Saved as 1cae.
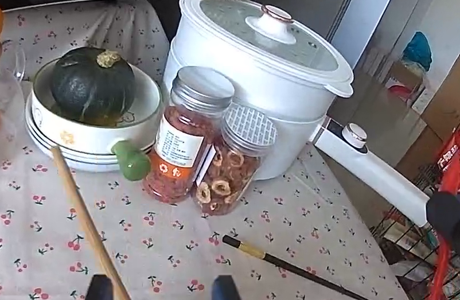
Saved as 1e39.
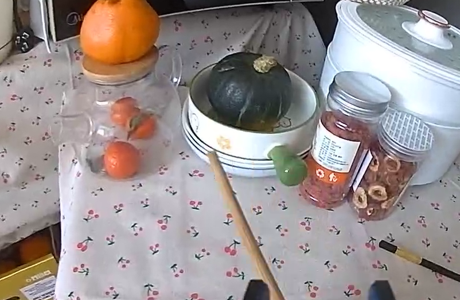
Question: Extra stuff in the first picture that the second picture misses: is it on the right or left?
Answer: right

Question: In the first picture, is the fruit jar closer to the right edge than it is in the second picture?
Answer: no

